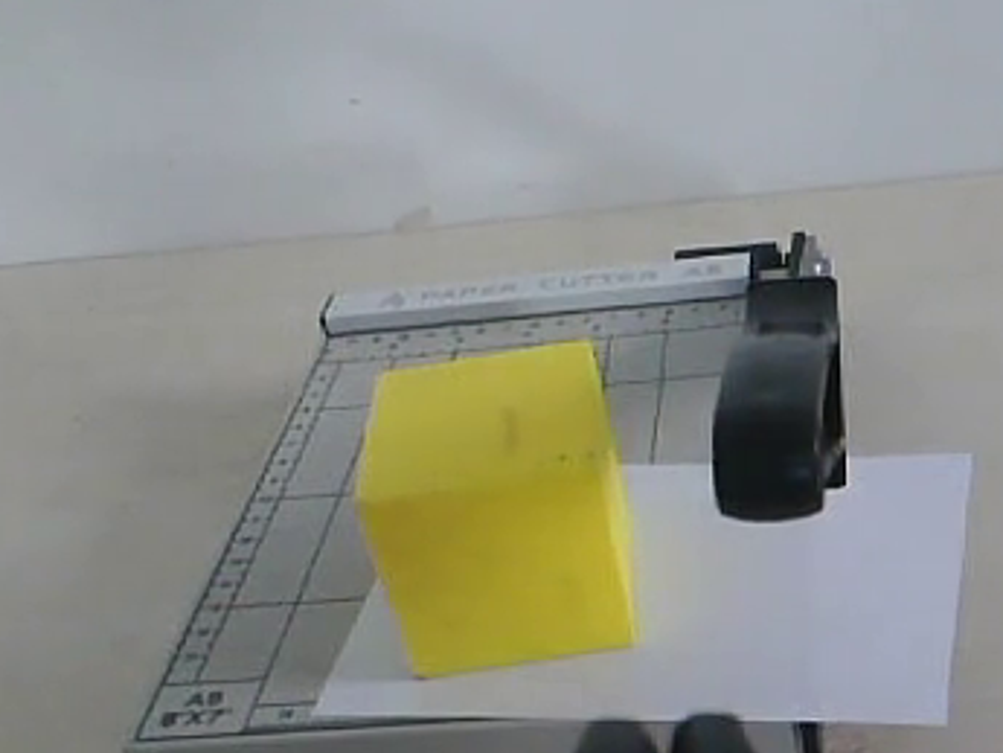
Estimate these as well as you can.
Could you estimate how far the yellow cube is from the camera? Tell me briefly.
From the lens, the yellow cube is about 34.6cm away.
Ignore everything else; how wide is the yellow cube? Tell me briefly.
The real-world width of the yellow cube is close to 6.4cm.
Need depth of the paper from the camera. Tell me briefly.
In this image, the depth of the paper is roughly 37.6cm.
